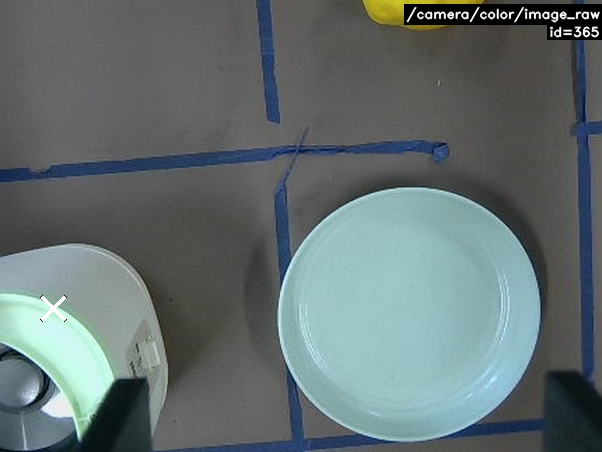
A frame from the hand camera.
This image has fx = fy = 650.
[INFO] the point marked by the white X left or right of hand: left
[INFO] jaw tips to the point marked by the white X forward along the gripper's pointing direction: 7.4 inches
